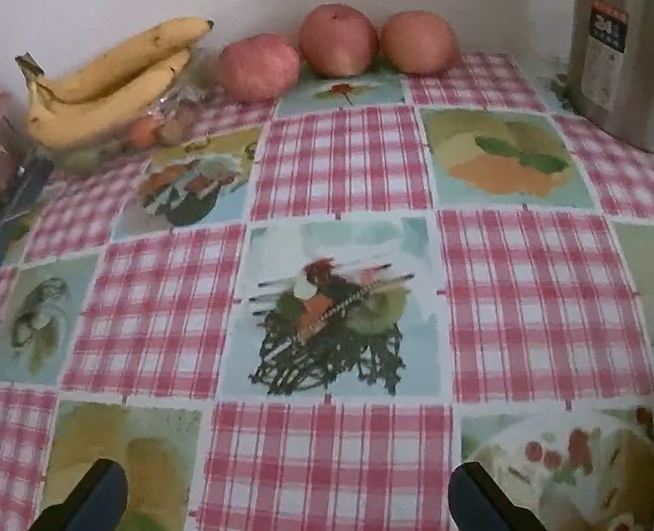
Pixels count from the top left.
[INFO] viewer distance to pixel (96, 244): 29.4 cm
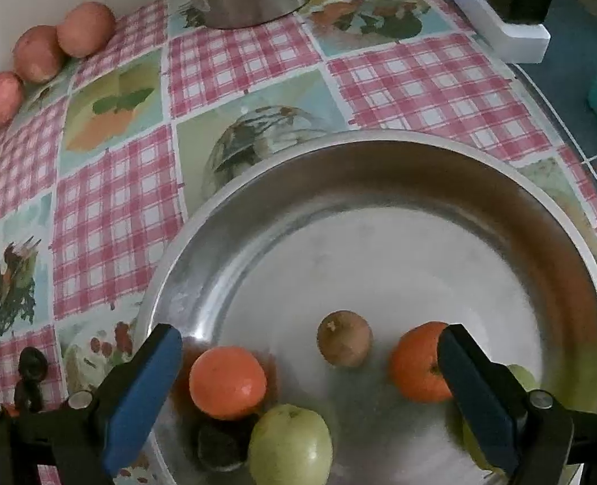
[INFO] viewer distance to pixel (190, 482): 13.1 cm
